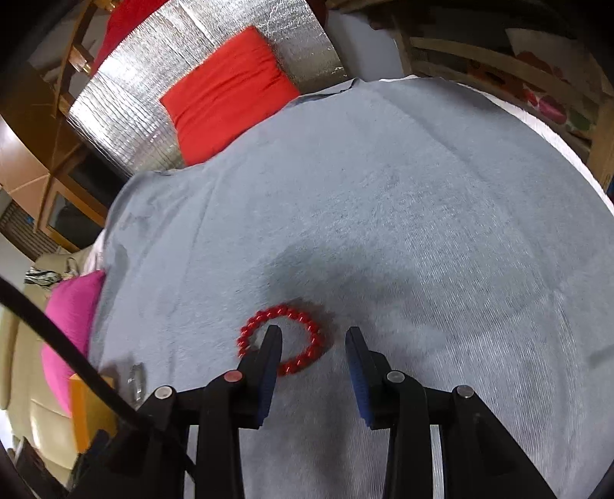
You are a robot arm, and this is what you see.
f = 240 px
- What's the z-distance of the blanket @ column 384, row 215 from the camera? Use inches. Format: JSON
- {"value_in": 7.2}
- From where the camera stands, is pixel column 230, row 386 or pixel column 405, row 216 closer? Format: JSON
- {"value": "pixel column 230, row 386"}
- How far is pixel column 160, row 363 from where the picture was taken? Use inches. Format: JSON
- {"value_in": 8.8}
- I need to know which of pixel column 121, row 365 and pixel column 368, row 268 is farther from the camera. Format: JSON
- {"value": "pixel column 121, row 365"}
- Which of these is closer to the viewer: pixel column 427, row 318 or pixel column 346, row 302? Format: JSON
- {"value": "pixel column 427, row 318"}
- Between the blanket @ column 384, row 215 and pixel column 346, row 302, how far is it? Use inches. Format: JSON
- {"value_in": 3.1}
